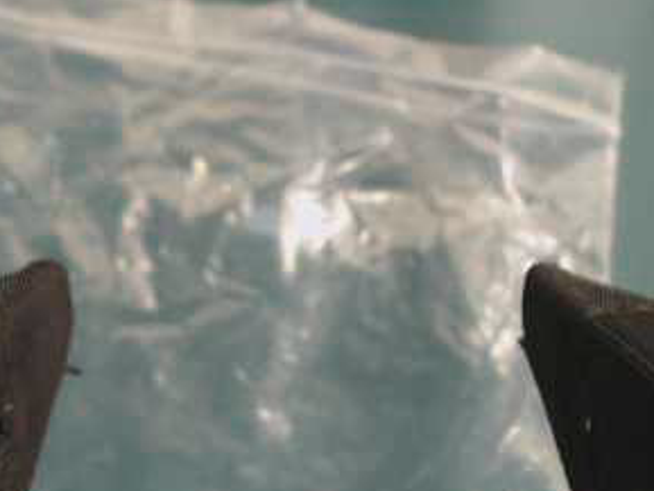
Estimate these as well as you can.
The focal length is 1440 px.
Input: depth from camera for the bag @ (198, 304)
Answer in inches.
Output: about 14.0 in
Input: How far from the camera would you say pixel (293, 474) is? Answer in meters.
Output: about 0.337 m
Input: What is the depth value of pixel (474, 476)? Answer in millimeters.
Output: about 343 mm
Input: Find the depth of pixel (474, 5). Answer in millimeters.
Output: about 417 mm
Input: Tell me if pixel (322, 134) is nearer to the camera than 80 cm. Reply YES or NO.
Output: YES
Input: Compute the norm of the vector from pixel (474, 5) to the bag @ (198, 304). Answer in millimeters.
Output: about 128 mm
